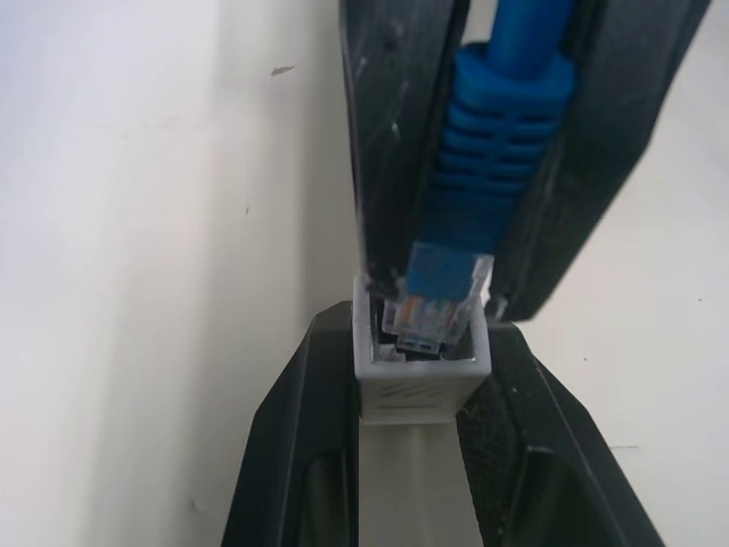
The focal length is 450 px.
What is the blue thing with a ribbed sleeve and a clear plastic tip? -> It's the end of a blue network cable with a clear plug.
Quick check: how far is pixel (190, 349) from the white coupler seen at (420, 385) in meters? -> 0.057
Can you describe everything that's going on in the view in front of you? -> Dark gripper fingers at the top hold a blue cable with a clear plastic plug, which is lined up with the opening of a small white connector. Another pair of dark jaws below is around the connector. The background is a plain, pale surface with a few small marks and scuffs.
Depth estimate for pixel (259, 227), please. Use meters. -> 0.114
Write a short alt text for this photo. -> A blue network cable's clear plug is held by dark gripper fingers at the opening of a small white connector.
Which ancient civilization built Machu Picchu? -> Machu Picchu was built by the Inca in the 15th century.
